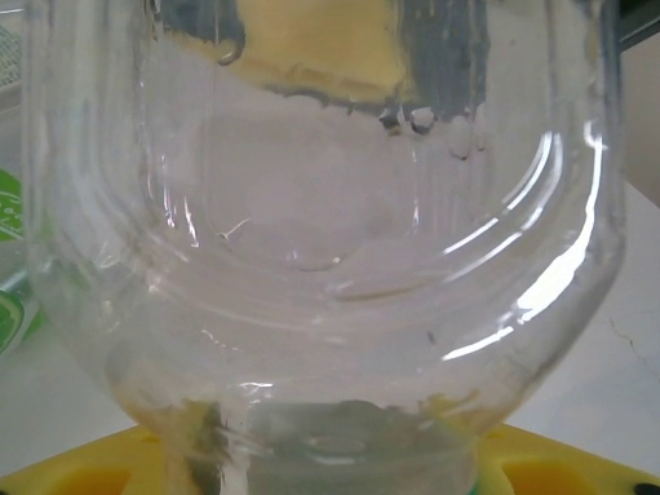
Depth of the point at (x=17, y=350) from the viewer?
223 mm
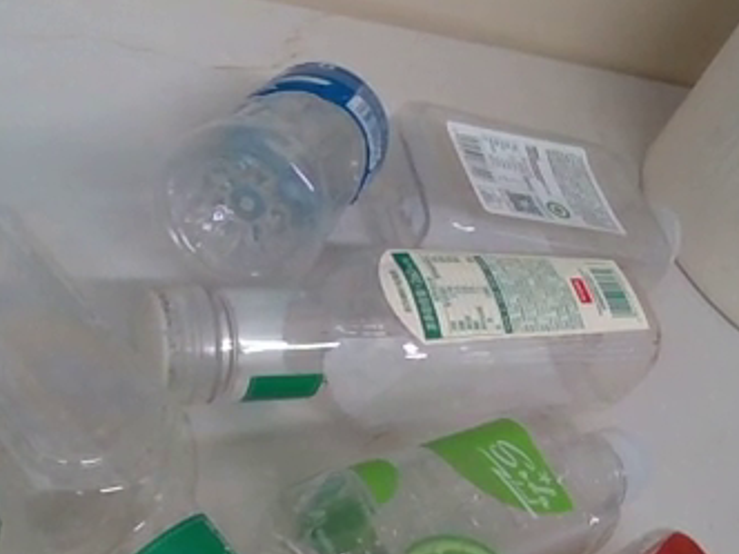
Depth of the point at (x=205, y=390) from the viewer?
289 mm
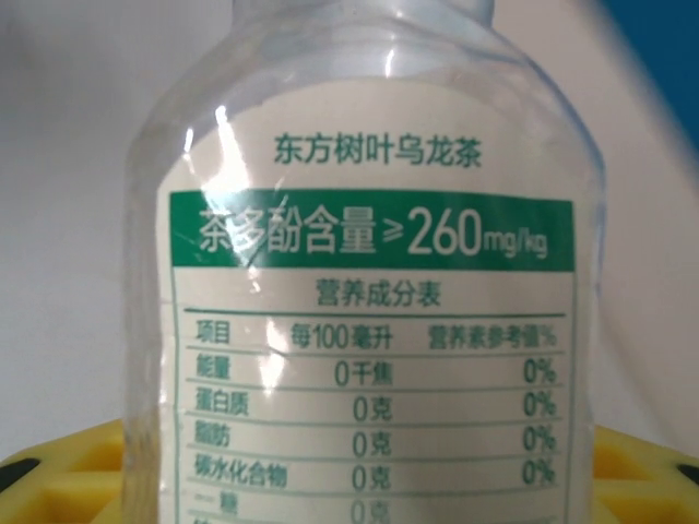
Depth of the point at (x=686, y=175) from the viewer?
304 mm
